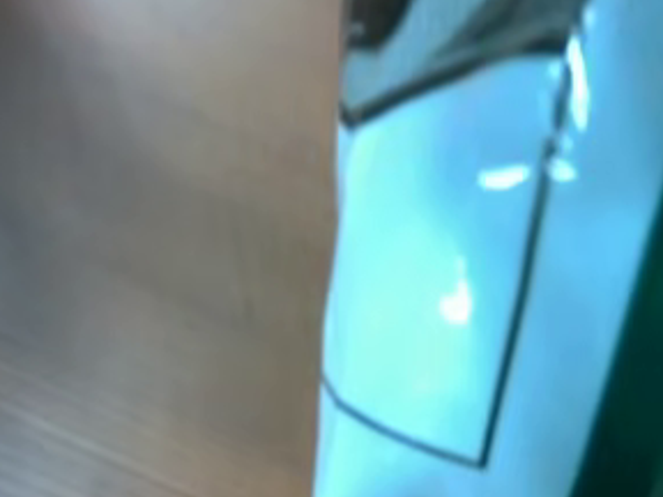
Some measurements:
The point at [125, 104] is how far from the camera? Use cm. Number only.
30.2
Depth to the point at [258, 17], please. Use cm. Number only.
28.5
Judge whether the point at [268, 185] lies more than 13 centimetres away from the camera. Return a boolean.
True
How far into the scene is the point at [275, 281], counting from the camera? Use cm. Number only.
29.8
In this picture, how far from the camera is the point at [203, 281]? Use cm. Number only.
30.5
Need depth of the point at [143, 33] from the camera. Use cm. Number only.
29.6
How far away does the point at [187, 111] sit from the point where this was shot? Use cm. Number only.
29.6
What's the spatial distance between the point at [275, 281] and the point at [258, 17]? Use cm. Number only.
9.7
